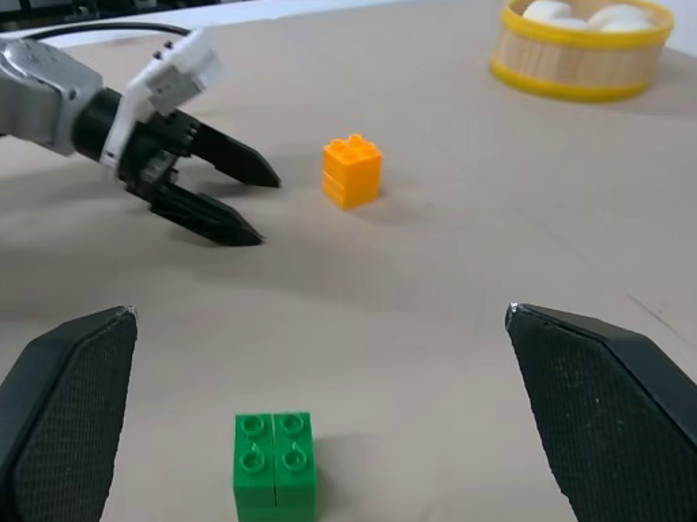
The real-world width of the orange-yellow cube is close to 0.04 meters.
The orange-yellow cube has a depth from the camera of 0.35 meters.
